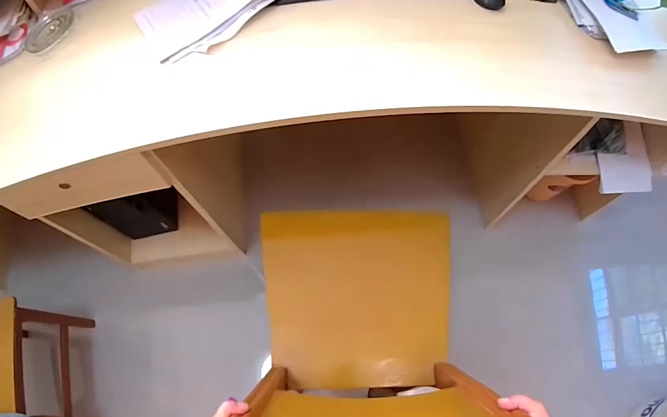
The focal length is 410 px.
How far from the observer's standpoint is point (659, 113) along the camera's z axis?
2.090 ft

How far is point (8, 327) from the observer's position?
0.738 meters

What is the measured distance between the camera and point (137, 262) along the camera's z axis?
1205mm

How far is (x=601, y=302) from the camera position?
10.068ft

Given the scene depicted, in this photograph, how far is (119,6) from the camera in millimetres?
706

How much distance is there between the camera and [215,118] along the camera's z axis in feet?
2.010

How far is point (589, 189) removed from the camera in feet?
3.837

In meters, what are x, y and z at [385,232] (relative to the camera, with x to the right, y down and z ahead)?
(0.096, 0.043, 0.748)

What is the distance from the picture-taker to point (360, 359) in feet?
2.481

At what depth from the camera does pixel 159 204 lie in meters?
1.052

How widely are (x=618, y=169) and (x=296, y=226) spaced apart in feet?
2.751

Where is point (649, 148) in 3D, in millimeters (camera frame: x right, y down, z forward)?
(898, -217, 902)

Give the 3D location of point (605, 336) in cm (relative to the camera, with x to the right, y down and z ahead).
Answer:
(263.8, 110.7, 313.8)

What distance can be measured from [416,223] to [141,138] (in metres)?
0.512
